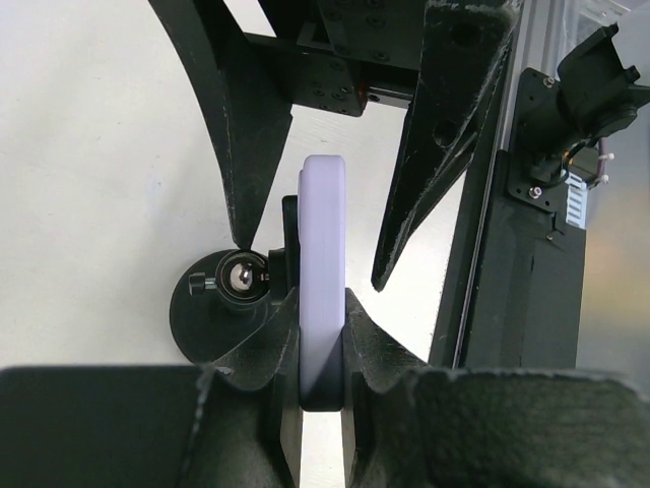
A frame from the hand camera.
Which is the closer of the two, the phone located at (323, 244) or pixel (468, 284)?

the phone located at (323, 244)

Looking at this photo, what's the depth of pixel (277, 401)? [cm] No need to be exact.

It's 6 cm away.

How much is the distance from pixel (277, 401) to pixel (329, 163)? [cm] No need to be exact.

Looks like 8 cm.

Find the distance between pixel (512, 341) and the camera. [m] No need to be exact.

Its depth is about 0.42 m.

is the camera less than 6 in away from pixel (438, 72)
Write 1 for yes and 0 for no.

1

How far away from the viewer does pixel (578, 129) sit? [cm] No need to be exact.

43 cm.

